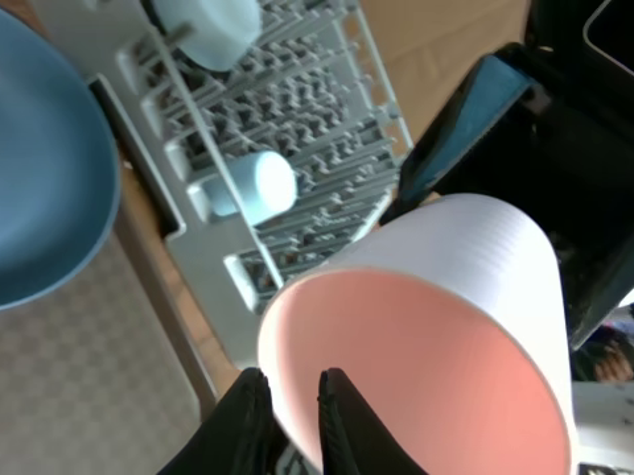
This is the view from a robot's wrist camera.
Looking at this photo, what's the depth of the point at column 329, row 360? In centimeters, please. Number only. 11.9
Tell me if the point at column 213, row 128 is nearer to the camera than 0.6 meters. yes
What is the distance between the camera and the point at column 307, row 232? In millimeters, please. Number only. 590
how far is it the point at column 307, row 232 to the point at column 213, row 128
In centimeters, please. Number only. 19.6
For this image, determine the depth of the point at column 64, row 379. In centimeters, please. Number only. 29.7
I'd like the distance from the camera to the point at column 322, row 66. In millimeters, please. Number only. 719
